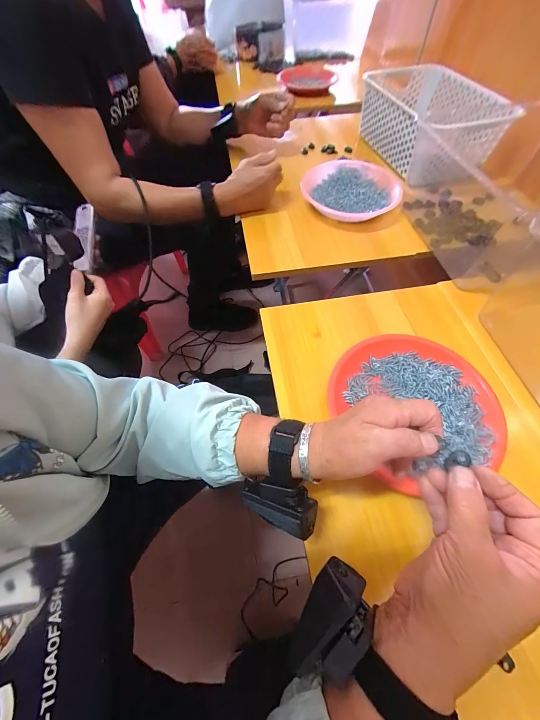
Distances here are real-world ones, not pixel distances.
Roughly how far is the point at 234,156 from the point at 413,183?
0.45 m

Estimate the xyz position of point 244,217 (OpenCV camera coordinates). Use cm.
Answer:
(-5.3, -29.5, 57.5)

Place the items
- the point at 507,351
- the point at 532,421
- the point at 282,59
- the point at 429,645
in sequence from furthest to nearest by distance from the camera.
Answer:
1. the point at 282,59
2. the point at 507,351
3. the point at 532,421
4. the point at 429,645

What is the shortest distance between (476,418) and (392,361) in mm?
113

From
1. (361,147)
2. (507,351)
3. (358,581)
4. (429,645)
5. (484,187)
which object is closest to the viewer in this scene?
(429,645)

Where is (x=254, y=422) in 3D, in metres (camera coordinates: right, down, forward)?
(-0.016, 0.063, 0.278)

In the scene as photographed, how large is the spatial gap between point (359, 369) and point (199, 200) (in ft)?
1.44

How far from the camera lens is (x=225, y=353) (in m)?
1.00

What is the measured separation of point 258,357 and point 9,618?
85.3cm

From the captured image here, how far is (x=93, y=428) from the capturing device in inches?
9.86

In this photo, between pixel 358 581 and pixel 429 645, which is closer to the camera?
pixel 429 645

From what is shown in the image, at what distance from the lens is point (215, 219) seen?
593mm

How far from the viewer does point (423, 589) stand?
16.9cm

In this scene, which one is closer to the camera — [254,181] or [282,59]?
[254,181]

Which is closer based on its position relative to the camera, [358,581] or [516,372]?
[358,581]

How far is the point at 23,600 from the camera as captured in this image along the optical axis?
16.1 centimetres

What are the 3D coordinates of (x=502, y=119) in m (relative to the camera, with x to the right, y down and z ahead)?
(0.437, -0.452, 0.521)

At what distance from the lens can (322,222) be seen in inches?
21.32

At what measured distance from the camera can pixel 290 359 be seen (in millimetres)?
534

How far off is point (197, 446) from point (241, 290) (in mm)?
958

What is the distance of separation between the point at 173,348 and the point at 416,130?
0.89m

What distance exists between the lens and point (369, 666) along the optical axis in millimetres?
167

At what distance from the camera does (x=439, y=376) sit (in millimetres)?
349
